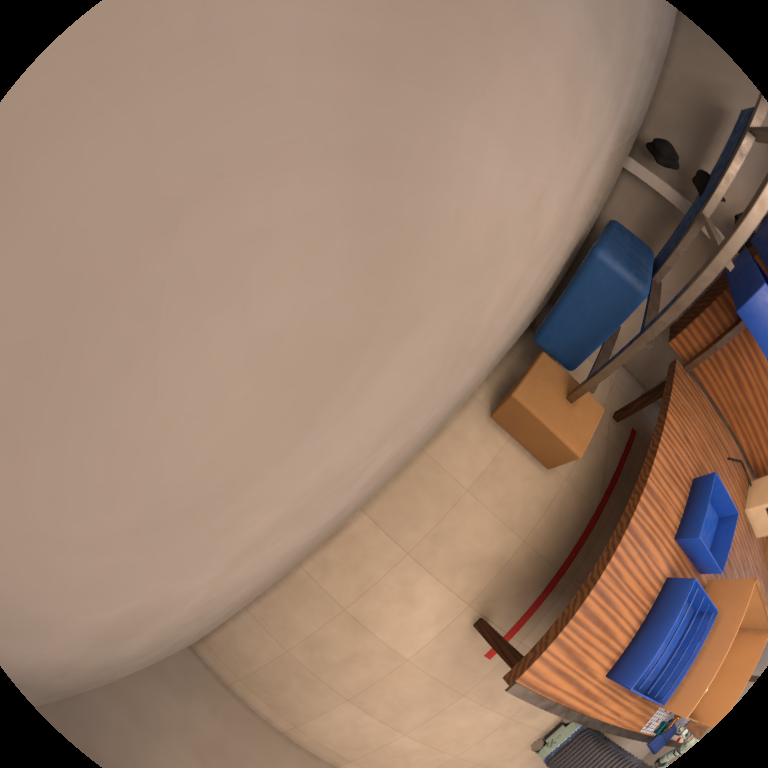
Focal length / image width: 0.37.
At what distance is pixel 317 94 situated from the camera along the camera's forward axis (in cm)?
6.2

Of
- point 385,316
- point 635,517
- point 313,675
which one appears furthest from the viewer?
point 313,675

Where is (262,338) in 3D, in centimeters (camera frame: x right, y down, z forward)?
(-6.2, -2.3, 13.8)

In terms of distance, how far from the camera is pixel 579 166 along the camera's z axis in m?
0.33

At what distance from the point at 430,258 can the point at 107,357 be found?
21.6 centimetres

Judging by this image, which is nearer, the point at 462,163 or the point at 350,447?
the point at 462,163

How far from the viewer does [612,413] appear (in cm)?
173.8

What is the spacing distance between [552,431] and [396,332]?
4.614 ft

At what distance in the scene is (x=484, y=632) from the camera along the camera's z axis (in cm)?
104.1

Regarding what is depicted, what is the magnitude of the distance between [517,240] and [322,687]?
7.219 feet

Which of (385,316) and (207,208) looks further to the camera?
(385,316)

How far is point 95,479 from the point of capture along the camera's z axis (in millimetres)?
89

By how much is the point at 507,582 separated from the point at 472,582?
22.4cm

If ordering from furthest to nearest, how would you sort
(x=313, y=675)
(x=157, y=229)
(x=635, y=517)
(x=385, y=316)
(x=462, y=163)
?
(x=313, y=675) → (x=635, y=517) → (x=385, y=316) → (x=462, y=163) → (x=157, y=229)

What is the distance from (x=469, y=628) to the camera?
3.888ft

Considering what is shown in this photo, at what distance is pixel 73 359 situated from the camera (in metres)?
0.06

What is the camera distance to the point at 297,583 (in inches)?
51.76

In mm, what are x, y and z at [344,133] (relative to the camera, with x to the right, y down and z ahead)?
(-16, -100, 83)

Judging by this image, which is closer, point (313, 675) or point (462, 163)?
point (462, 163)

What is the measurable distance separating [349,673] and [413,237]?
200.6cm

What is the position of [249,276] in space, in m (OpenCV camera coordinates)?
(-0.056, -0.045, 0.106)

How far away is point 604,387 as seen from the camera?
183.3 centimetres

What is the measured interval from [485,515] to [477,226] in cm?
163.7
